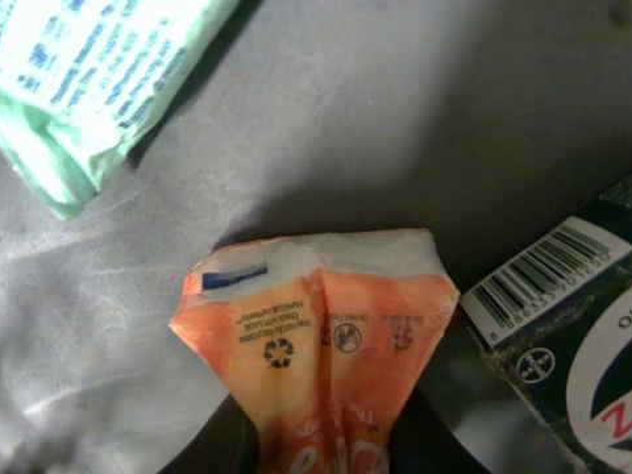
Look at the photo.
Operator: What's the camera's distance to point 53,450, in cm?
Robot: about 11.3 centimeters
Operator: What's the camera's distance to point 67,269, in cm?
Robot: about 9.4 centimeters
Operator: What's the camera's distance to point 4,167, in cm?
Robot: about 8.6 centimeters
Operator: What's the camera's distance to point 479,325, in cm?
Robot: about 8.4 centimeters
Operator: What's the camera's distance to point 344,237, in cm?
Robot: about 8.7 centimeters
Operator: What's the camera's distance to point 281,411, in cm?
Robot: about 7.0 centimeters
